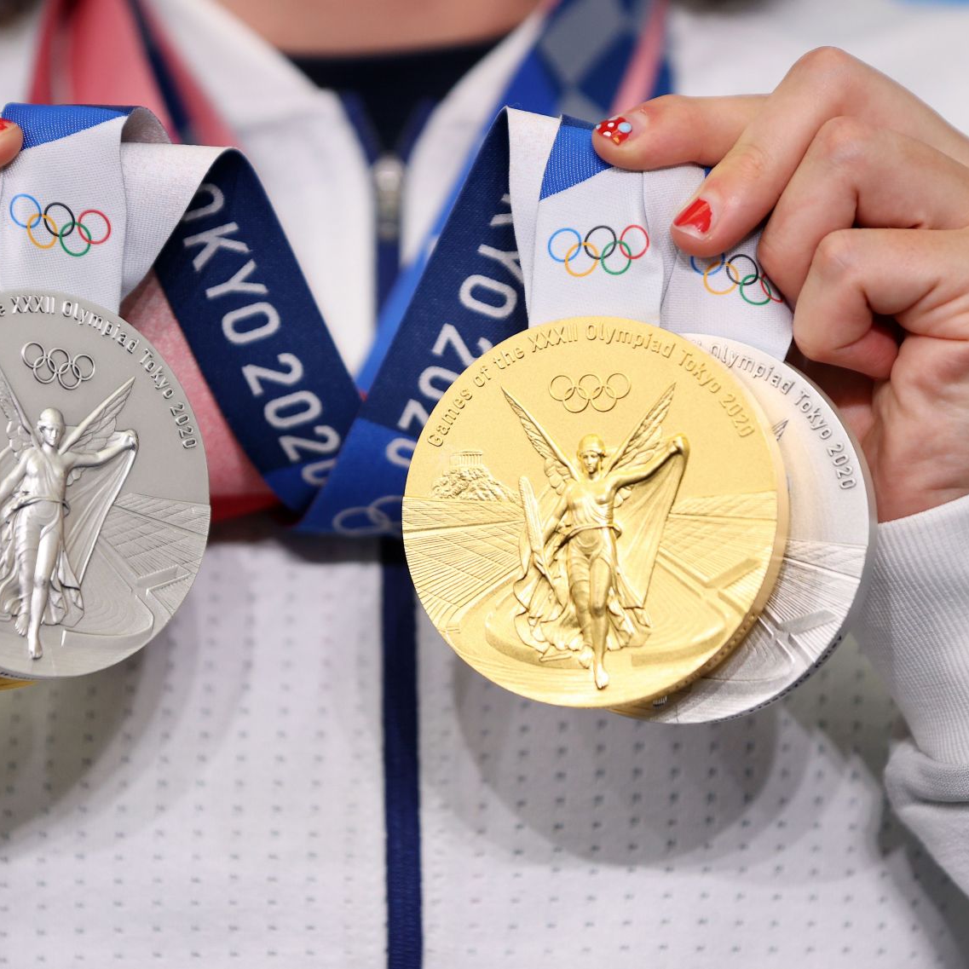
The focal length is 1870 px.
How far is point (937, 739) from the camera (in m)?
0.449
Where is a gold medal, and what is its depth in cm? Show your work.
Position in the image: (596, 513)
Endpoints: (537, 700), (651, 326)
Apparent size = sqrt((651 - 537)^2 + (700 - 326)^2) = 391 px
Real size: about 8.6 cm
Distance = focal length * real size / apparent size = 1870 * 8.6 / 391 = 41.1 cm
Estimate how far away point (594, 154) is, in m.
0.441
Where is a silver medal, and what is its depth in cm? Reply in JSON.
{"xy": [32, 483], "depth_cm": 40.5}
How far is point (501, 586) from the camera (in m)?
0.418
